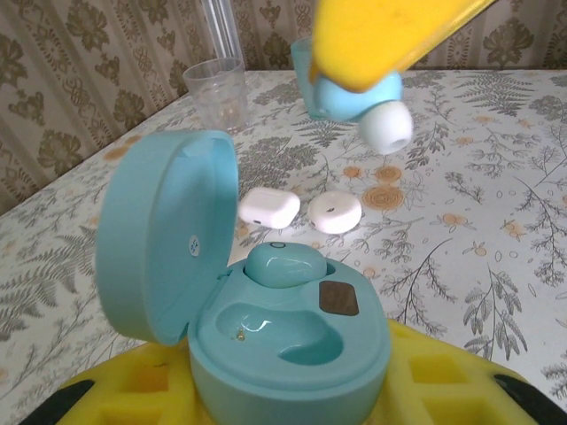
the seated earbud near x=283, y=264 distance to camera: 8.6 centimeters
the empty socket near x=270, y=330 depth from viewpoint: 7.0 centimeters
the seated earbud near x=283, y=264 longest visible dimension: 2.1 centimeters
